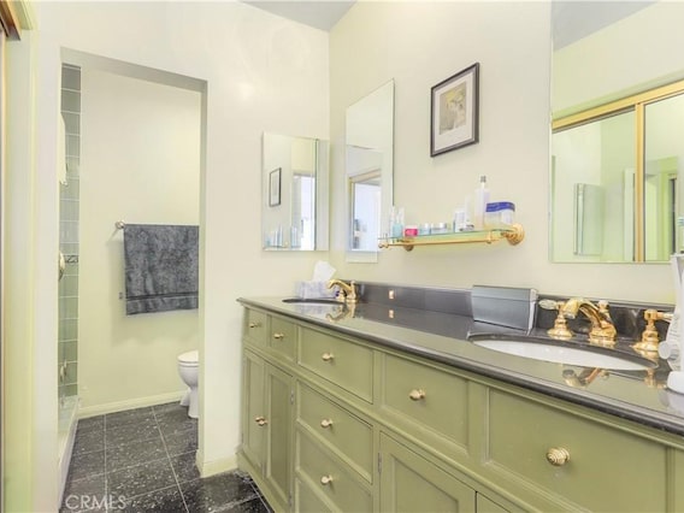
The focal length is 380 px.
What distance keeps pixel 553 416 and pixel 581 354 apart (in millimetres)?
440

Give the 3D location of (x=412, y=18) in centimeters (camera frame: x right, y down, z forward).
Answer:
(34, -114, 186)

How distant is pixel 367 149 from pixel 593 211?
1.21 meters

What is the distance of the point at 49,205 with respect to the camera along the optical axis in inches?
65.4

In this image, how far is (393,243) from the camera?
1830 mm

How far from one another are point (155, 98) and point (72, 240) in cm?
125

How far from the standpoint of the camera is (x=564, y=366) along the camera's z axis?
2.55 feet

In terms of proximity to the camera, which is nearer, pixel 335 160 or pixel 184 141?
pixel 335 160

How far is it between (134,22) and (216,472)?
235cm

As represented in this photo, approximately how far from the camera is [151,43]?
191 centimetres

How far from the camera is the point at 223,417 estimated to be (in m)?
2.12

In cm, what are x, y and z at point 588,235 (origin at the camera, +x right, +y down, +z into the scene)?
(76, -7, 122)

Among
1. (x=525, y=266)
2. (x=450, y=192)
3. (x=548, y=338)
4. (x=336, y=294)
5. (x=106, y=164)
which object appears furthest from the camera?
(x=106, y=164)

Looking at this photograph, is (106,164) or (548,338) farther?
(106,164)

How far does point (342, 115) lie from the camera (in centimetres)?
236

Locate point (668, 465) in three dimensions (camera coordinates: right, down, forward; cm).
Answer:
(45, 29, 54)

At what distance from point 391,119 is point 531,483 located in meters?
1.68

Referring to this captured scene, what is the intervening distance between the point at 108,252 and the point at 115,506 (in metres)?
1.74

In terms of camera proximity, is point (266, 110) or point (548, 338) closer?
point (548, 338)

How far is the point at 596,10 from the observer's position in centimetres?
121

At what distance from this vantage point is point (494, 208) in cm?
138

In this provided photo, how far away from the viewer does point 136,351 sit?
2.90 metres

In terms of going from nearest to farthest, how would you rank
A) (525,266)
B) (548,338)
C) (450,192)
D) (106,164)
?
1. (548,338)
2. (525,266)
3. (450,192)
4. (106,164)
